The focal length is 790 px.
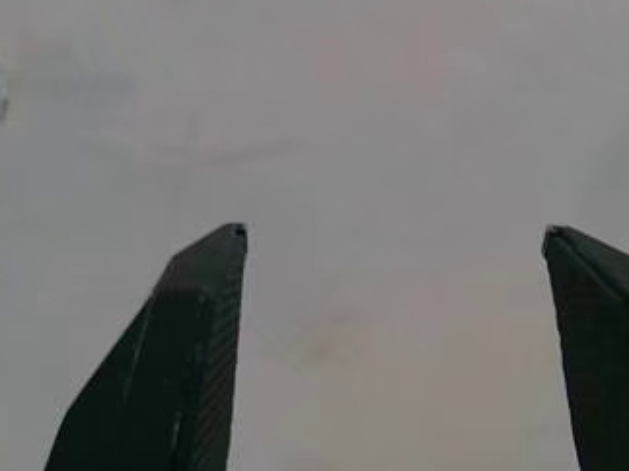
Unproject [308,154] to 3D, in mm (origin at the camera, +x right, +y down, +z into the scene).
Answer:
(-3, -33, 324)

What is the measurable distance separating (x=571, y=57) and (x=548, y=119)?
0.172 feet

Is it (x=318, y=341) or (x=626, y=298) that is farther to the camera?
(x=318, y=341)

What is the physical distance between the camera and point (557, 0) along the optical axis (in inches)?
16.32

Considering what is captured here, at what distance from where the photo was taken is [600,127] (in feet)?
1.16

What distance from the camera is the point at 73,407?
2.91 inches

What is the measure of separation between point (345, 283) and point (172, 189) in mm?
77

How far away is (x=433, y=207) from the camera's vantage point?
0.31 meters

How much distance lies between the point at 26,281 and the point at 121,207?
4.4 centimetres

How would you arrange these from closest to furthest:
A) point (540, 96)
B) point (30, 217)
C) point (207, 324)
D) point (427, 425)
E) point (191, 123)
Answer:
point (207, 324)
point (427, 425)
point (30, 217)
point (191, 123)
point (540, 96)

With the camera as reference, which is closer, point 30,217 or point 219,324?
point 219,324

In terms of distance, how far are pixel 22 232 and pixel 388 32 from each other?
19.8 cm

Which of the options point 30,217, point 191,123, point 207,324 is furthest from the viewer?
point 191,123

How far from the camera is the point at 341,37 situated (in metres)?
0.38

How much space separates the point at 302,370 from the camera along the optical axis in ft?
0.86

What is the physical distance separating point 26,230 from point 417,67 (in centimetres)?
18.9

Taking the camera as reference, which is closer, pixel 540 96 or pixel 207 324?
pixel 207 324

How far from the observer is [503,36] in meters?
0.39

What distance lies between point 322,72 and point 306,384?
156 mm

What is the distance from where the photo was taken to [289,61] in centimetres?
36.0

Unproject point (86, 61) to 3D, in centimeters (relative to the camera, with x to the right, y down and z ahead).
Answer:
(-10.1, -7.7, 34.4)

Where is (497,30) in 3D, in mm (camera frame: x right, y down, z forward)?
(93, -104, 392)

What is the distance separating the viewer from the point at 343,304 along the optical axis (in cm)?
28.1
